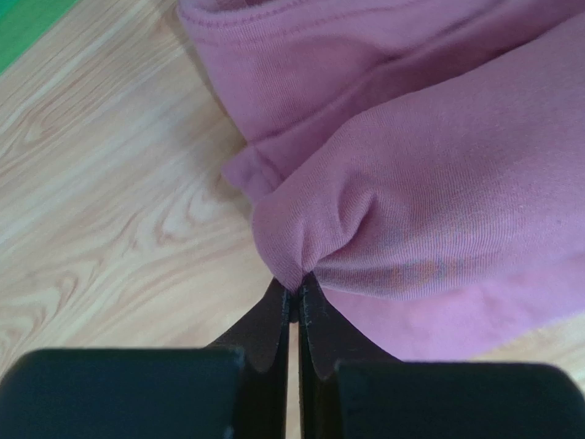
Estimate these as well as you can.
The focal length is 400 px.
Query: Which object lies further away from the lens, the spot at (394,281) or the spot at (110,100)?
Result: The spot at (110,100).
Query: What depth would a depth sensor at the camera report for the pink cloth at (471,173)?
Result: 125 mm.
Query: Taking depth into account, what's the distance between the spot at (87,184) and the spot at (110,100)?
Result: 42 mm.
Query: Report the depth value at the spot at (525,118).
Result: 125 mm.
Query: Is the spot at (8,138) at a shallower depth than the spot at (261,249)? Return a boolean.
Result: False
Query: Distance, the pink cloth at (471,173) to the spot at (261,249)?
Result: 70 mm.
